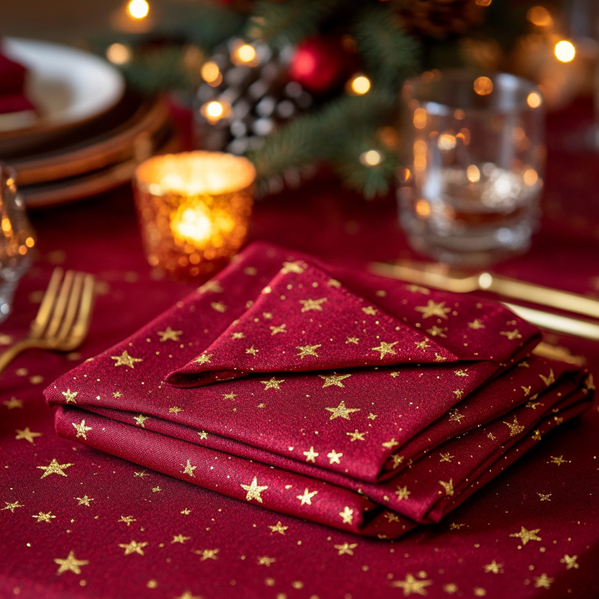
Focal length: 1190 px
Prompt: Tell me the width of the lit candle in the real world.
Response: 6.3 centimetres

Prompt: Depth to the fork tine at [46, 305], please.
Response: 57.0 centimetres

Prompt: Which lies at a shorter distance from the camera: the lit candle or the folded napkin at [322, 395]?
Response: the folded napkin

